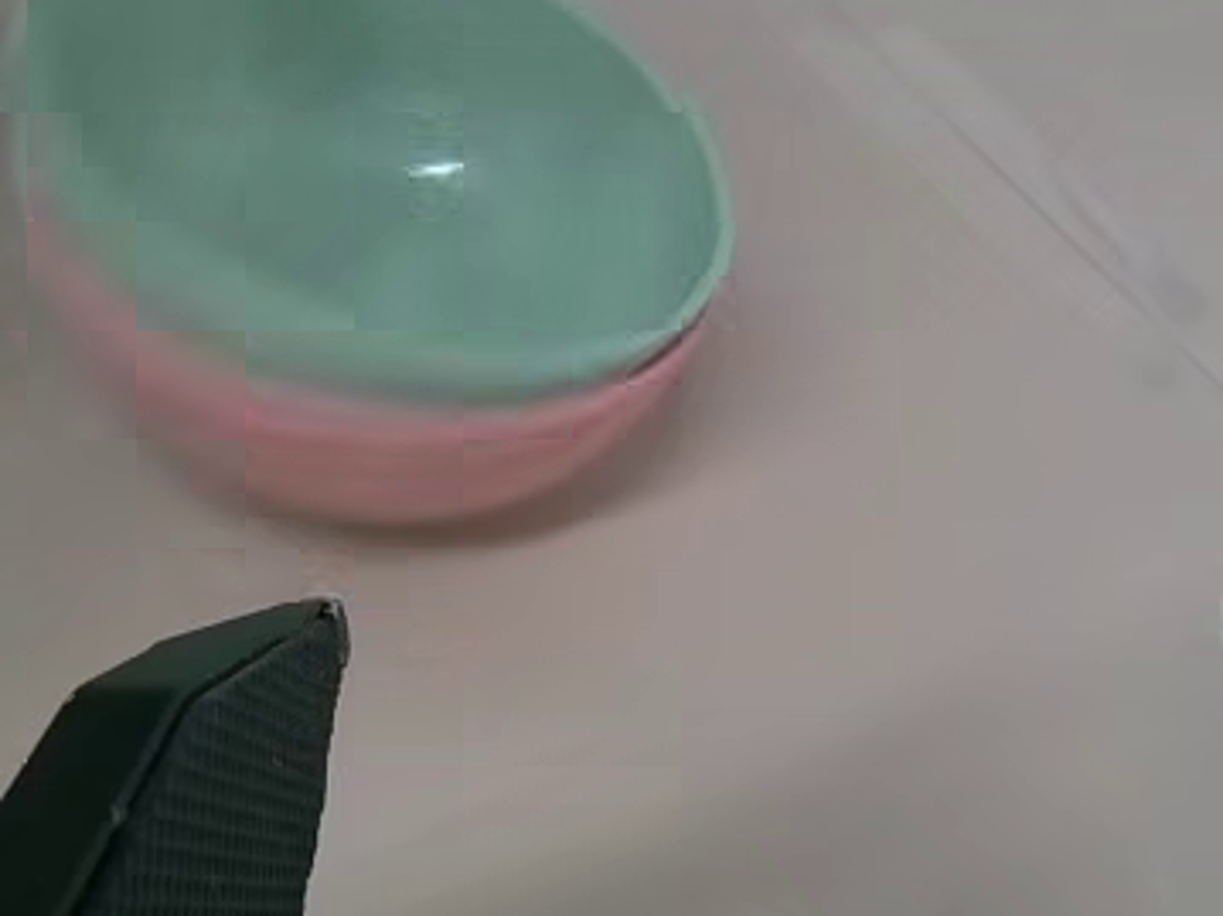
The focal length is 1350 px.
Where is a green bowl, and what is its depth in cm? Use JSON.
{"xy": [345, 151], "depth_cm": 30.9}
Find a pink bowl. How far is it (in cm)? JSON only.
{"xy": [308, 451], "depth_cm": 23.5}
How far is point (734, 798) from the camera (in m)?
0.253
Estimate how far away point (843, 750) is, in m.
0.266
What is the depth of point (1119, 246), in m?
0.411
